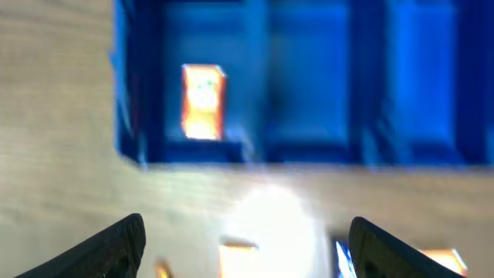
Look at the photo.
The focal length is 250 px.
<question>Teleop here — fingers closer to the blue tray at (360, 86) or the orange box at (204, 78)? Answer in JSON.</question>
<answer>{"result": "orange box"}</answer>
